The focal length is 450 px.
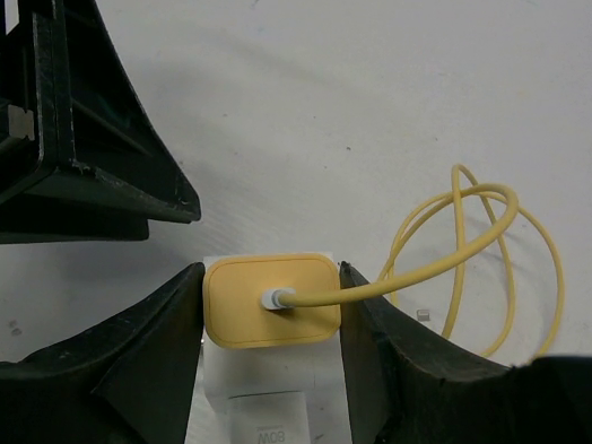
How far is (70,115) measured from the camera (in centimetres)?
12.8

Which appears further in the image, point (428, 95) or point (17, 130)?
point (428, 95)

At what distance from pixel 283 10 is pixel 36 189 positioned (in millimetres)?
285

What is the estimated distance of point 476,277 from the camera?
262mm

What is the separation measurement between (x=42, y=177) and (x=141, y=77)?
0.21 meters

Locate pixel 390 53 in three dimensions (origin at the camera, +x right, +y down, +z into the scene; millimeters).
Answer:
(73, -130, 344)

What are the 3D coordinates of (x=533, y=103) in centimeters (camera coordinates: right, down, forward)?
(17.8, -8.9, 33.4)

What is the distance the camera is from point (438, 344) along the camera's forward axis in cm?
8.5

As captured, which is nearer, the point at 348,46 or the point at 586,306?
the point at 586,306

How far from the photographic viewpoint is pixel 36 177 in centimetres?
12.1

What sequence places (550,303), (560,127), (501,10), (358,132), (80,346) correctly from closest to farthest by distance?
(80,346) < (550,303) < (358,132) < (560,127) < (501,10)

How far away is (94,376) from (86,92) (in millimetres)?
120

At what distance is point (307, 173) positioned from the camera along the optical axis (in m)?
0.28

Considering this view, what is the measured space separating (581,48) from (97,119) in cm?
39.1

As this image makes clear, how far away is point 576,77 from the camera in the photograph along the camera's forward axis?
0.35m

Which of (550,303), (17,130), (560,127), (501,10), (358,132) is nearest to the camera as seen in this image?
(17,130)

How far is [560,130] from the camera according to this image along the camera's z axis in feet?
1.06

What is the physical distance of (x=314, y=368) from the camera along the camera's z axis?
0.512ft

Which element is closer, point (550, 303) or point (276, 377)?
point (276, 377)

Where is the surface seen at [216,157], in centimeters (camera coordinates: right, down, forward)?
(-5.1, -4.1, 28.4)

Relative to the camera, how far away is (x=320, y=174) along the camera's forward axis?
0.936 feet

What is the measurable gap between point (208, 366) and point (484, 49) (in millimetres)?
332

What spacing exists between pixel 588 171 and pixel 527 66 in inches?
3.95
